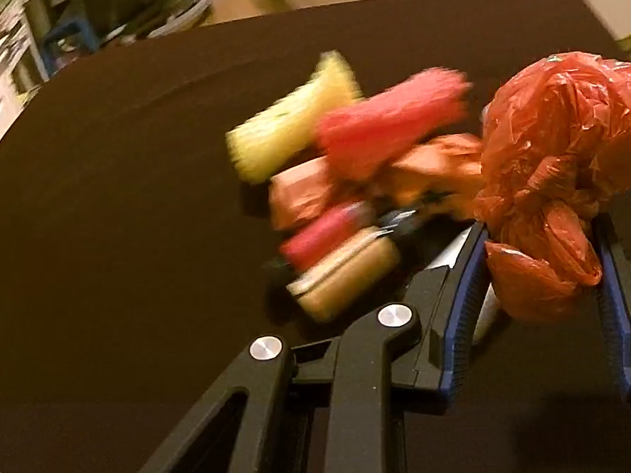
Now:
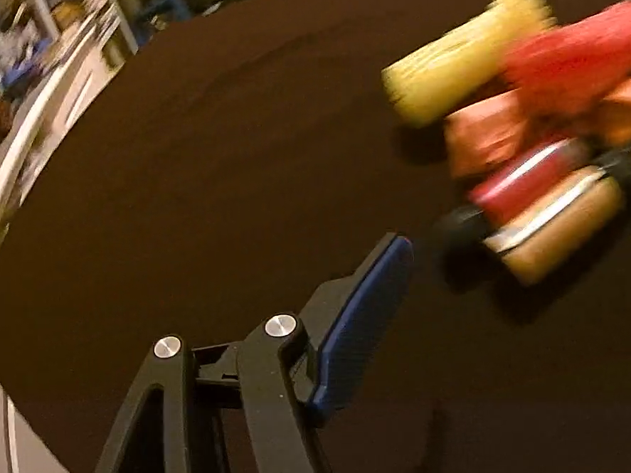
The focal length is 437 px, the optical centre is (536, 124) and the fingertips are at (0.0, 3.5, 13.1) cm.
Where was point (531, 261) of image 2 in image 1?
[320, 304]
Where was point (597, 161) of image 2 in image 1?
[380, 222]
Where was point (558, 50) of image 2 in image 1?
[348, 127]
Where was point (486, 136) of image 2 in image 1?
[298, 197]
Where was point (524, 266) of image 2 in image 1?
[315, 307]
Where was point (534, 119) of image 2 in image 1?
[339, 182]
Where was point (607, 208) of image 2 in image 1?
[384, 262]
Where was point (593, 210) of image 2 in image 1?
[372, 263]
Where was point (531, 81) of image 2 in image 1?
[332, 150]
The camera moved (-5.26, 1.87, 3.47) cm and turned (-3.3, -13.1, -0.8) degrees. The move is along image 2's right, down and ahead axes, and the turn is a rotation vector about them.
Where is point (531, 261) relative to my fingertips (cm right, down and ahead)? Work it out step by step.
Same point in image 1: (320, 304)
Lens distortion: too large to triangulate
Depth by eye ≈ 14.5 cm
Right of the camera ≈ -0.2 cm
Down from the camera ≈ 4.7 cm
From the fingertips = (right, down, depth) − fingertips = (-0.2, 4.7, 14.5) − (0.0, 3.5, 13.1) = (-0.2, 1.2, 1.4) cm
Between the fingers? maybe
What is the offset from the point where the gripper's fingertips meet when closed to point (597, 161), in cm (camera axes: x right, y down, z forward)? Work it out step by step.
Same point in image 1: (380, 222)
Lens distortion: too large to triangulate
Depth by eye ≈ 17.2 cm
Right of the camera = (x − centre x) × depth / focal length = (597 − 536) × 17.2 / 437 = 2.4 cm
Down from the camera = (y − centre y) × depth / focal length = (161 − 124) × 17.2 / 437 = 1.5 cm
From the fingertips = (right, down, depth) − fingertips = (2.4, 1.5, 17.2) − (0.0, 3.5, 13.1) = (2.4, -2.0, 4.1) cm
Between the fingers? no
